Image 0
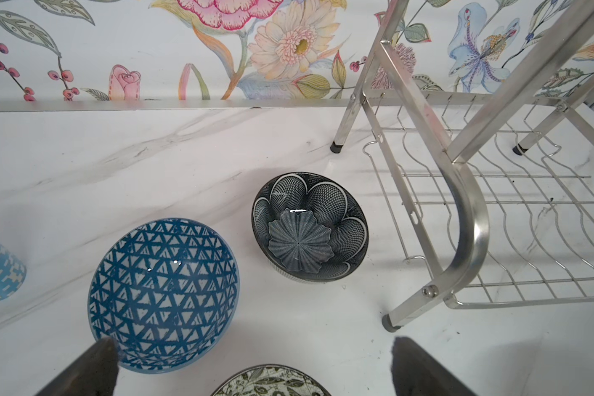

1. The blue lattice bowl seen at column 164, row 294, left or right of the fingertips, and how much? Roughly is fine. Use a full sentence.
The lateral move that lines the hand up with the blue lattice bowl seen at column 164, row 294 is 0.08 m left.
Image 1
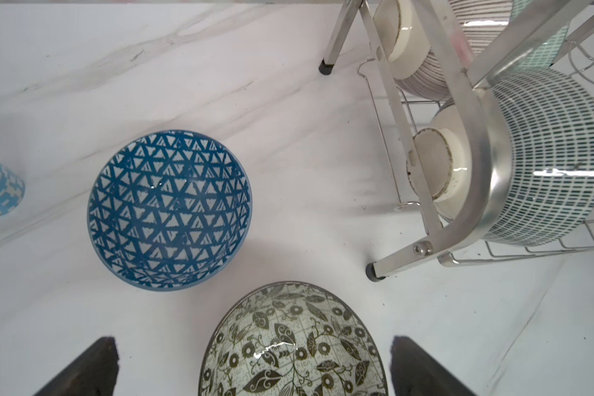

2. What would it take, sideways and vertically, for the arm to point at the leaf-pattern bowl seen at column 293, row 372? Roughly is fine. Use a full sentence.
To point right at the leaf-pattern bowl seen at column 293, row 372, I need to shift 0.03 m right and 0.13 m down.
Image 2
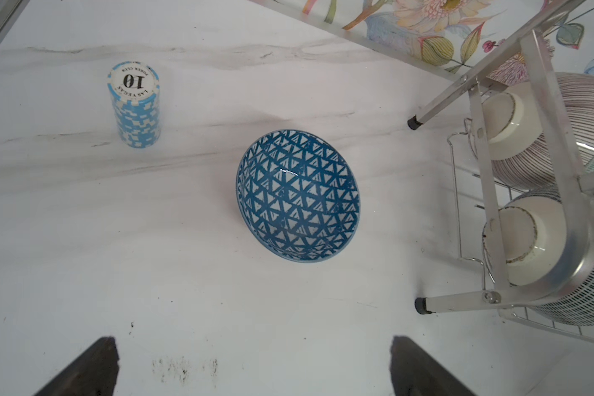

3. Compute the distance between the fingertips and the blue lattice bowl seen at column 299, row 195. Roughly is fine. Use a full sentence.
From the fingertips, the distance to the blue lattice bowl seen at column 299, row 195 comes to 0.22 m.
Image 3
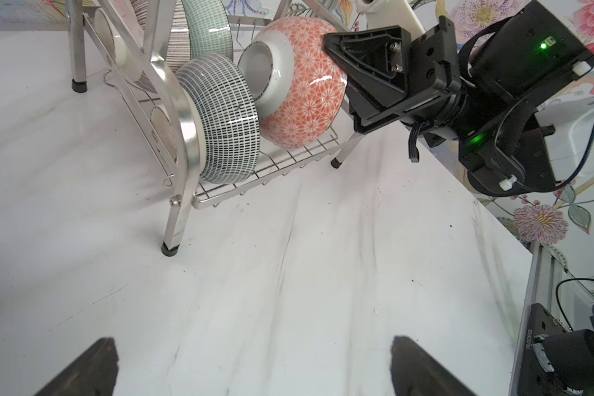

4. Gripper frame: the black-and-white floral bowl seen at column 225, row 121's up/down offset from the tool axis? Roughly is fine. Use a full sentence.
In the gripper frame, the vertical correction needed to align with the black-and-white floral bowl seen at column 225, row 121 is 0.04 m up.
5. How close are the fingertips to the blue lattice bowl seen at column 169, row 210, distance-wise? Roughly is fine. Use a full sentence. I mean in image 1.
The gap from the gripper tips to the blue lattice bowl seen at column 169, row 210 is around 0.18 m.
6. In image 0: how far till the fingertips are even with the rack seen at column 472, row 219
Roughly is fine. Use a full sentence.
Along the gripper's pointing direction, the rack seen at column 472, row 219 lies ahead of the fingertips by 0.09 m.
